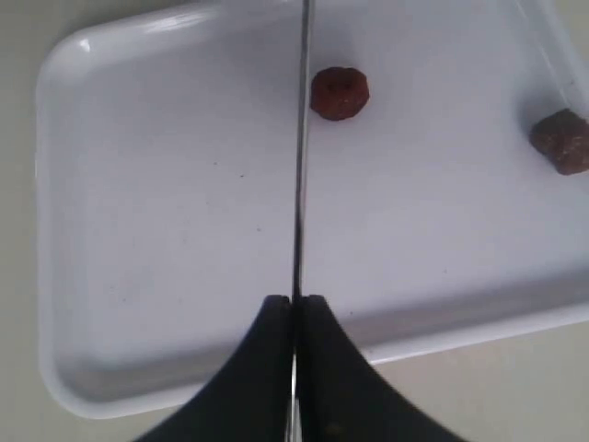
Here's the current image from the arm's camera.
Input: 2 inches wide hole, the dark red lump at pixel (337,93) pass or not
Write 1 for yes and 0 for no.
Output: 1
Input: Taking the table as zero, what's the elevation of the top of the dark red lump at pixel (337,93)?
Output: 0.8 inches
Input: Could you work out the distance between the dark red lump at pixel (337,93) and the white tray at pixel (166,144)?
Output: 3.5 inches
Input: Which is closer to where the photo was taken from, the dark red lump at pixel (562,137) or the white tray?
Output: the dark red lump
